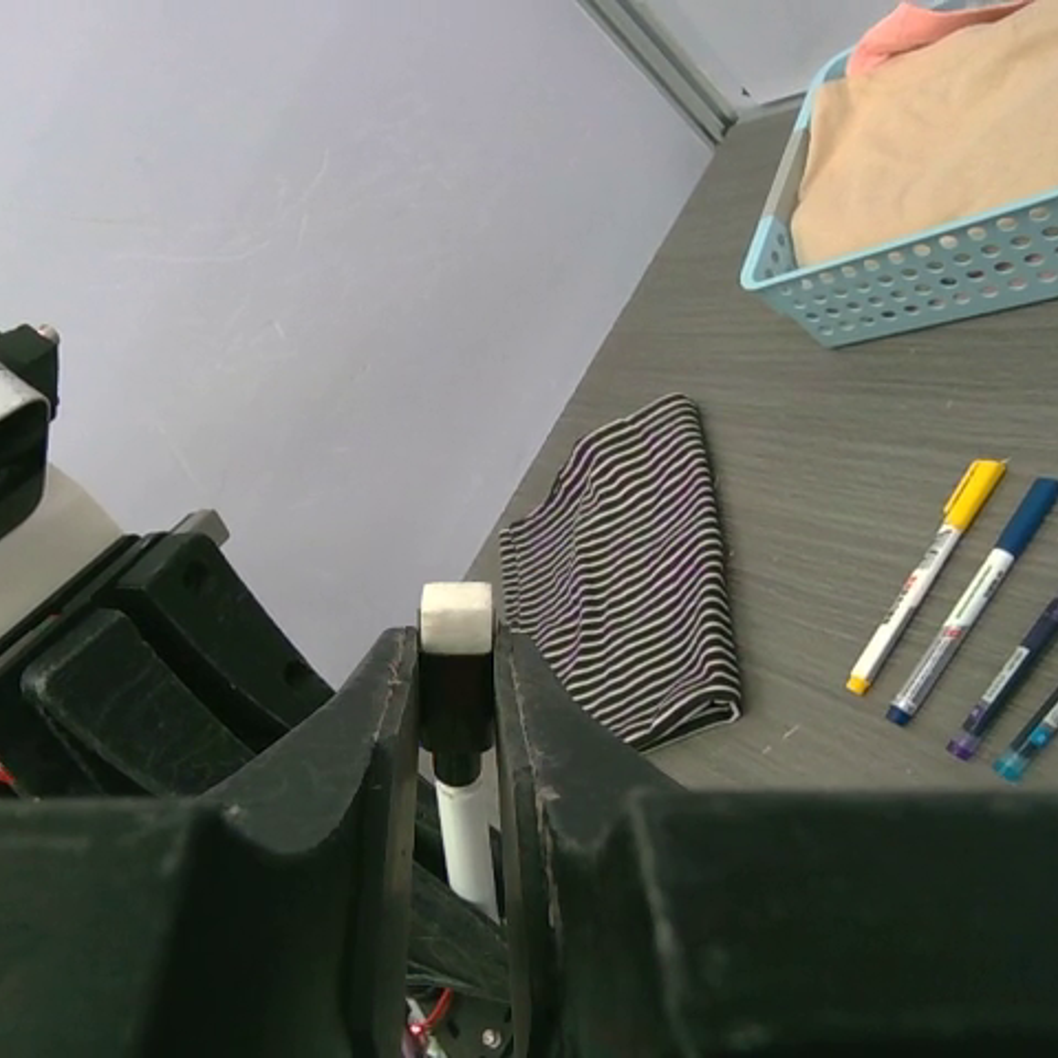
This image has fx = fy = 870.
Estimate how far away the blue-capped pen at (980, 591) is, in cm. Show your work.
Real size ≈ 14.1 cm
Opposite edges: (897, 722), (1053, 479)
Size in pixels = √((1053 - 897)² + (722 - 479)²) = 289 px
Distance = focal length × real size / size in pixels = 870 × 14.1 / 289 = 42.4 cm
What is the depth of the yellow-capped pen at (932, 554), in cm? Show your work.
Real size ≈ 13.8 cm
Opposite edges: (849, 686), (992, 461)
Size in pixels = √((992 - 849)² + (686 - 461)²) = 267 px
Distance = focal length × real size / size in pixels = 870 × 13.8 / 267 = 45.0 cm
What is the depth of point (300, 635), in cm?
82.2
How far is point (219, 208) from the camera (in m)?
0.72
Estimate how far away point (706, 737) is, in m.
0.52
